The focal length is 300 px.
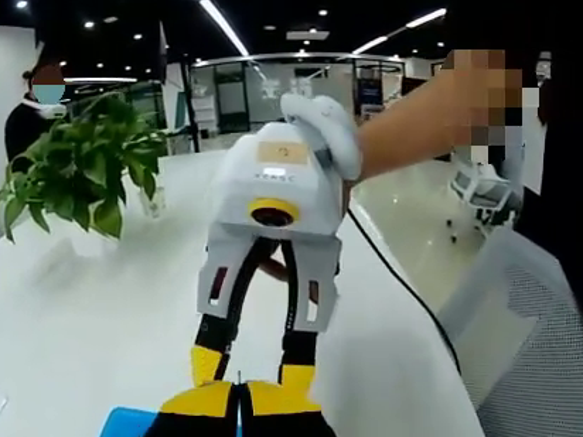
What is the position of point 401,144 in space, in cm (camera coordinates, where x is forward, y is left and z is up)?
(24.7, -9.8, 6.5)

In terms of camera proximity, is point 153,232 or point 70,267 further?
point 153,232

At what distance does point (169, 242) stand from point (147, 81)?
225.54 inches

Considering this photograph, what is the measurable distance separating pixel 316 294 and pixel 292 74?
631.7cm

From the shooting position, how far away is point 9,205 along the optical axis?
362mm

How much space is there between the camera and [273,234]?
0.623 feet

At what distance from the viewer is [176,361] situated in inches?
12.40

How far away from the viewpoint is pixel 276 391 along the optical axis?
0.310 ft

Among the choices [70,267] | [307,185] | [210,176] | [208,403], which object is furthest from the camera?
[210,176]

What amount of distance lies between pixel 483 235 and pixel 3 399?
9.853ft

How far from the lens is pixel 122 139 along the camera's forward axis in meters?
0.502

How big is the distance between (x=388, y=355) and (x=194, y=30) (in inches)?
212.34

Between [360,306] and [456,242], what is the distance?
7.479 ft

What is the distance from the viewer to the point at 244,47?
208.93 inches

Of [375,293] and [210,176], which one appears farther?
[210,176]

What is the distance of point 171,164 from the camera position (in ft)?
4.671

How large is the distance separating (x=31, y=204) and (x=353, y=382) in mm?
623

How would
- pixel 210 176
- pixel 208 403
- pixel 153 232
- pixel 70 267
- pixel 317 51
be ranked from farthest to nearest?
pixel 317 51
pixel 210 176
pixel 153 232
pixel 70 267
pixel 208 403

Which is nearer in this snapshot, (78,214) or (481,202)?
(78,214)

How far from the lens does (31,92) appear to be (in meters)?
0.983

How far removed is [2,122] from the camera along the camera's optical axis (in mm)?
1873

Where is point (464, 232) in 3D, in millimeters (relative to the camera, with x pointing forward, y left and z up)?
(2442, -1624, -89)

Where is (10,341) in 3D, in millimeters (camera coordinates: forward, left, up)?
(288, 445, -193)
